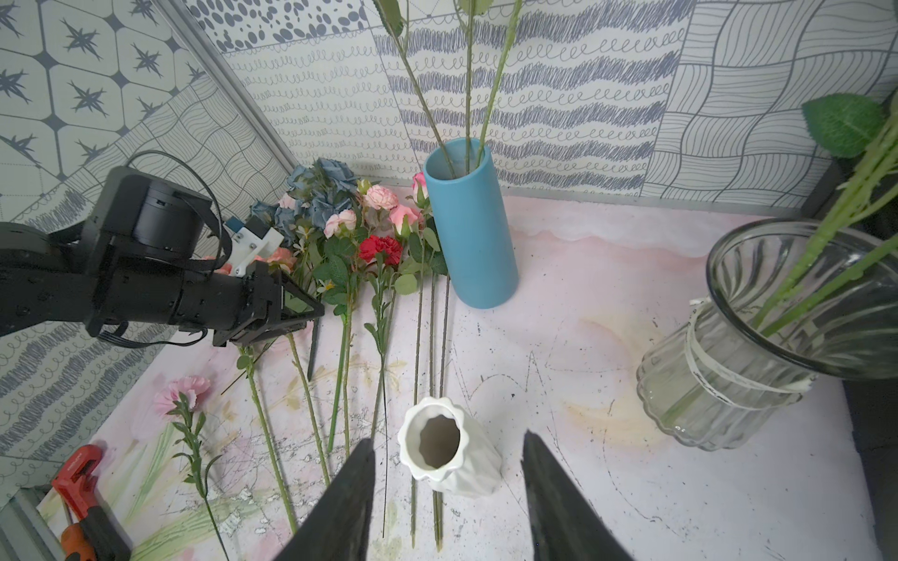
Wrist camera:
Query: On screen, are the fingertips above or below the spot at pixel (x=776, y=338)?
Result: The fingertips appear below the spot at pixel (x=776, y=338) in the image.
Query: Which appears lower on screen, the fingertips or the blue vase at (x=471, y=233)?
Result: The fingertips are lower in the frame.
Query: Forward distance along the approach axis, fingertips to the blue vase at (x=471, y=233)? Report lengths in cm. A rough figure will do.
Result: 27 cm in the pointing direction.
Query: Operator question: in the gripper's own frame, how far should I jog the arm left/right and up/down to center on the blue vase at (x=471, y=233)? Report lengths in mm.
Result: Shift 27 mm right and 30 mm down.
